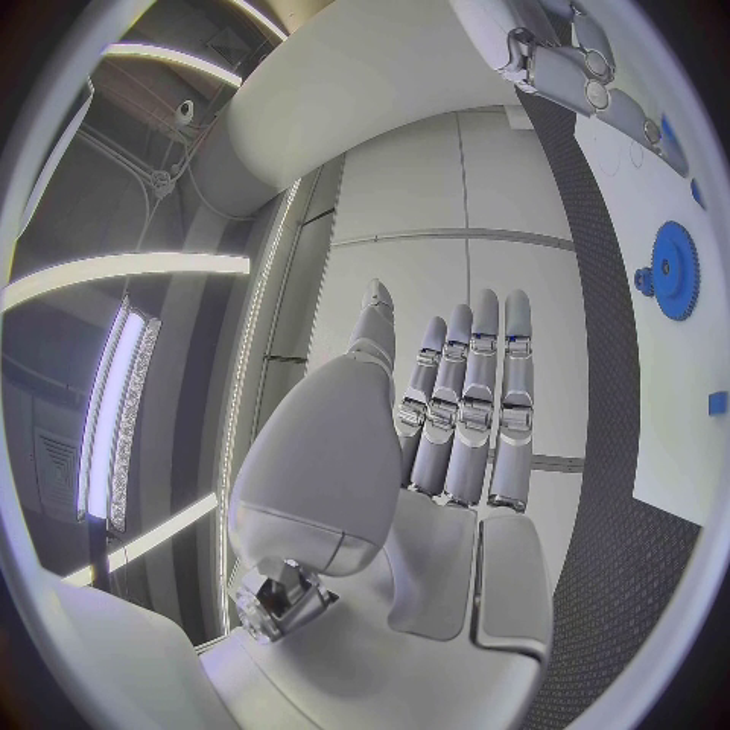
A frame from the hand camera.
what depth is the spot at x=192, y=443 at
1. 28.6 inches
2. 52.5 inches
2. 52.5 inches
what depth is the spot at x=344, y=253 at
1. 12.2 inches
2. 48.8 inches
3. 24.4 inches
2. 48.8 inches
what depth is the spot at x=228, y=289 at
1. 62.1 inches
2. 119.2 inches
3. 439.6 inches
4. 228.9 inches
1. 62.1 inches
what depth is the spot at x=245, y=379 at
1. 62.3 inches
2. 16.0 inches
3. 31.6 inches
1. 62.3 inches
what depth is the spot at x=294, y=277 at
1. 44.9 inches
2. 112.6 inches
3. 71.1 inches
3. 71.1 inches
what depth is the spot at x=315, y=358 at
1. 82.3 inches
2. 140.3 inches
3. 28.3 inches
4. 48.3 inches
4. 48.3 inches
